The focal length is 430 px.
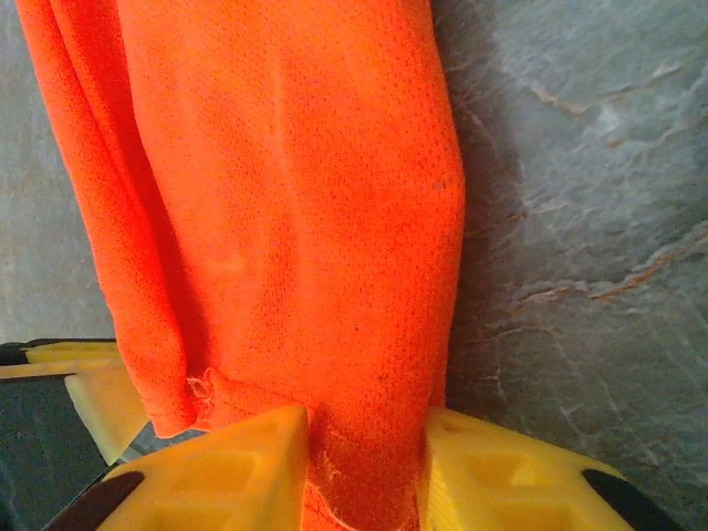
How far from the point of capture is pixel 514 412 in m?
0.089

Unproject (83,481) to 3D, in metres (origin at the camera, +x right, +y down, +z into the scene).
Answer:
(-0.096, 0.077, 0.149)

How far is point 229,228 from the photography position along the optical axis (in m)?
0.115

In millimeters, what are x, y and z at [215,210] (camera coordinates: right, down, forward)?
(-39, -14, 117)

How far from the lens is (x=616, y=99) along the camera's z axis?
6.3 cm

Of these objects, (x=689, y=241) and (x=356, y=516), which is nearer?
(x=689, y=241)

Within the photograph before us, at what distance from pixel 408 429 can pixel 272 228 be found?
0.182 ft

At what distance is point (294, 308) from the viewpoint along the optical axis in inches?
4.14

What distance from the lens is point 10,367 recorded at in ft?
0.518

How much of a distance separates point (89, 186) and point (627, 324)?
0.144 m

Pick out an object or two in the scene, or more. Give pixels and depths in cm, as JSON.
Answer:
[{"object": "orange cloth", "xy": [298, 198], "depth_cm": 9.2}]

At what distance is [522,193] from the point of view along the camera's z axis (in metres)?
0.076

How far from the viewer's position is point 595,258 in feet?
0.233

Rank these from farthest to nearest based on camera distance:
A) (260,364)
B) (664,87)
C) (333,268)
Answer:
1. (260,364)
2. (333,268)
3. (664,87)

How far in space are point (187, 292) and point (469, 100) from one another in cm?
10.2

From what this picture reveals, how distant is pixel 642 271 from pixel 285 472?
65 millimetres

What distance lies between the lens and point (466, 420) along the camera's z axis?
0.265 ft

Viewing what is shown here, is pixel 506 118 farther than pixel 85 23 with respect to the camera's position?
No
